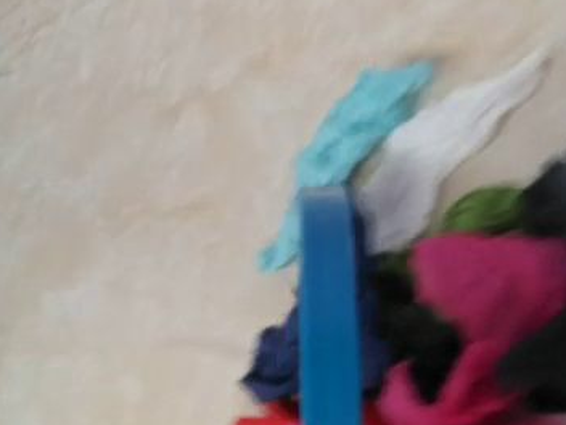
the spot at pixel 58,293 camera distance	16 inches
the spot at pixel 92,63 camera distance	18 inches
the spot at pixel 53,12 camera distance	20 inches
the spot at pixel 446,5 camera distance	13 inches
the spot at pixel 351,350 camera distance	4 inches
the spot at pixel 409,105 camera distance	12 inches
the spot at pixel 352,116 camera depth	12 inches
